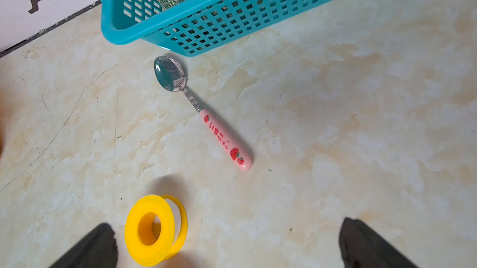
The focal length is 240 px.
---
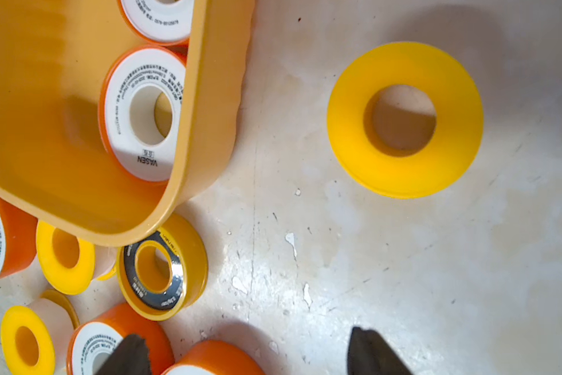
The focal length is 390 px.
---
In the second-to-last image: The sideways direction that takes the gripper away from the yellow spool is right.
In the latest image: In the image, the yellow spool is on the right.
